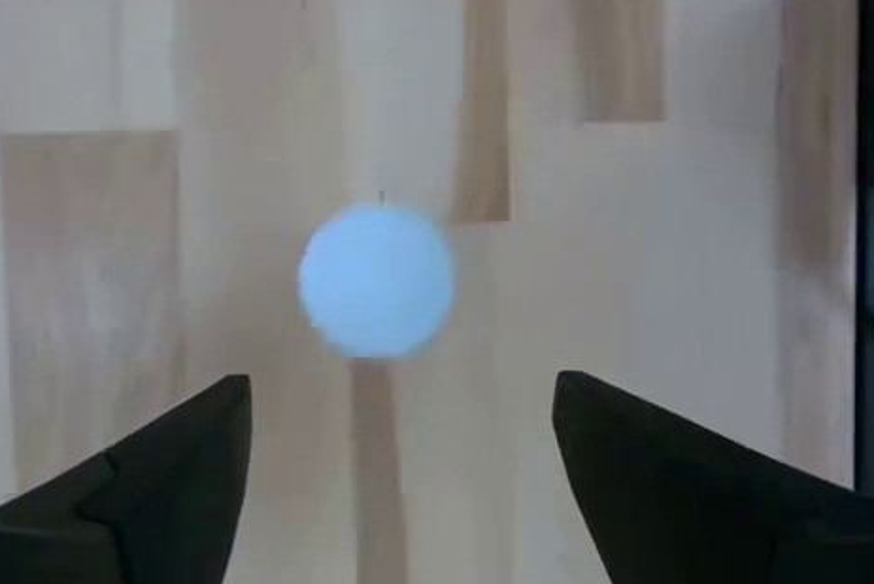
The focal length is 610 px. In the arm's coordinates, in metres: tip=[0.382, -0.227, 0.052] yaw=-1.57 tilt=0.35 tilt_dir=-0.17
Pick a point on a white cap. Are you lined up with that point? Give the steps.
White cap: at (378, 278)
Going straight down, the gripper lands at: (373, 367)
Gap right in the picture ≈ -0.006 m
Gap up in the picture ≈ 0.022 m
Picture right, in the arm's axes = (cos(yaw), sin(yaw)) = (cos(-1.57), sin(-1.57)) = (0.001, -1.000)
Picture up, in the arm's axes = (-sin(yaw), cos(yaw)) = (1.000, 0.001)
Move = gap right * picture right + gap up * picture up = -0.006 * (0.001, -1.000) + 0.022 * (1.000, 0.001) = (0.022, 0.006) m
Target = tip + move = (0.382, -0.227) + (0.022, 0.006) = (0.404, -0.221) m
Length of the move = sqrt(0.022^2 + 0.006^2) = 0.023 m
Lined up (within 0.02 m)? 0.023 >= 0.02, so no
